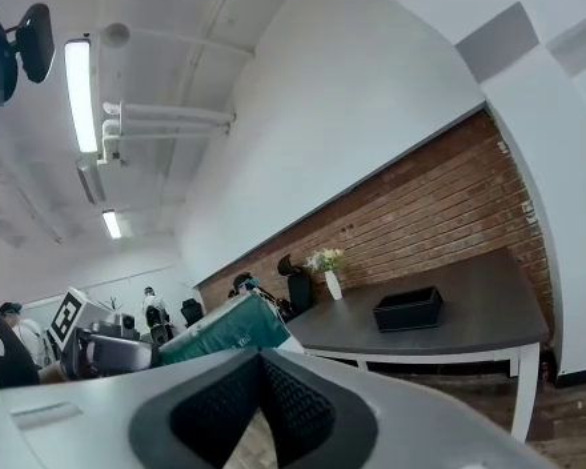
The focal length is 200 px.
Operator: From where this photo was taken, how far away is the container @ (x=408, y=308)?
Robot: 0.59 m
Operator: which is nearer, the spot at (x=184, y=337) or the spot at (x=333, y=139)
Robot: The spot at (x=184, y=337)
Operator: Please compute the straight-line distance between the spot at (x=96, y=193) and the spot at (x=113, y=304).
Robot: 3.04 m
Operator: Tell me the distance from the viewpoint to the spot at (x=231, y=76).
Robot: 1.89 m
